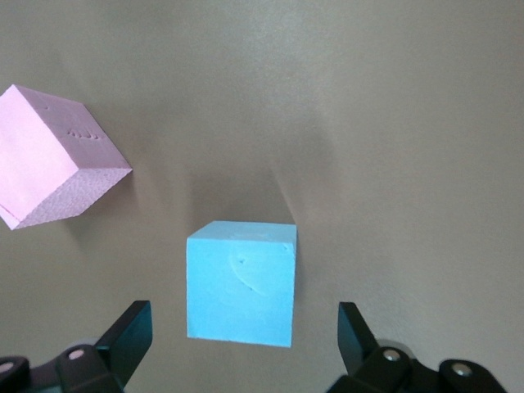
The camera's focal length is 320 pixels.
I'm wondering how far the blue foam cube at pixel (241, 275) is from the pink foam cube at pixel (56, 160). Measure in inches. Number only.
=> 5
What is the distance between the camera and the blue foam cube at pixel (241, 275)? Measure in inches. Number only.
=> 7
